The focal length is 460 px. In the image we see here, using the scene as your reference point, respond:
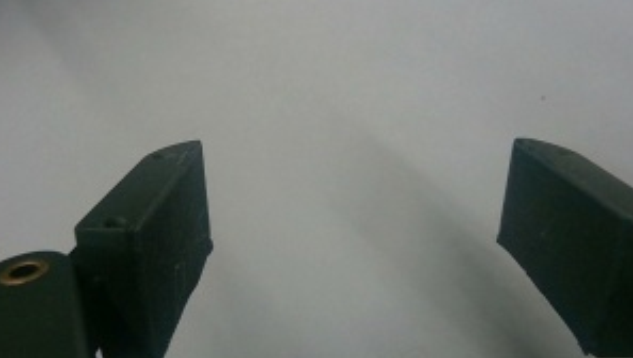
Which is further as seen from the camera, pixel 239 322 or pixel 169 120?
pixel 169 120

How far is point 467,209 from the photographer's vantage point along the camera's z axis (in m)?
0.141

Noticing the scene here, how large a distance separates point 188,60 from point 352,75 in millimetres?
83

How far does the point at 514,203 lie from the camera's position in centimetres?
9.9

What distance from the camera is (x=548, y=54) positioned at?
155 mm

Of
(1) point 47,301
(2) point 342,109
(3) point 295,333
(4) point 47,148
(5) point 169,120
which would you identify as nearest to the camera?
(1) point 47,301

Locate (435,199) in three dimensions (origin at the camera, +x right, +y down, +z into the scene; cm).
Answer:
(3.8, 0.6, 14.6)

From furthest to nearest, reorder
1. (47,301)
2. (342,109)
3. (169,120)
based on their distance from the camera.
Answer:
(169,120) → (342,109) → (47,301)

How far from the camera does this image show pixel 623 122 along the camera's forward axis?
0.448 feet

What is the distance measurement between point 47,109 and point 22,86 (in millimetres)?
33

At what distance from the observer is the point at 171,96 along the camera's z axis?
0.208m

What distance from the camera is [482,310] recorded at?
12.7cm

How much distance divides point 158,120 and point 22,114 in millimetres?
92

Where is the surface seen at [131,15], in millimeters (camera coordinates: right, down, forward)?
(-98, -87, 247)

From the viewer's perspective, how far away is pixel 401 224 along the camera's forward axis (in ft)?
0.480

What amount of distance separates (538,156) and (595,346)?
0.117ft

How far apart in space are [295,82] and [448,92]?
61mm

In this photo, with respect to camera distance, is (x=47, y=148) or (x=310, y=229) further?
(x=47, y=148)

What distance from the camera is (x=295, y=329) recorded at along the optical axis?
0.144 m

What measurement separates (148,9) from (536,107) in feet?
0.647

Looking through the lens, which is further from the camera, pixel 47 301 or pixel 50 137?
pixel 50 137

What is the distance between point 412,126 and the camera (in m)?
0.161

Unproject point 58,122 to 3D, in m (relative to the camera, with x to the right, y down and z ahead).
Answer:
(-0.127, -0.028, 0.229)
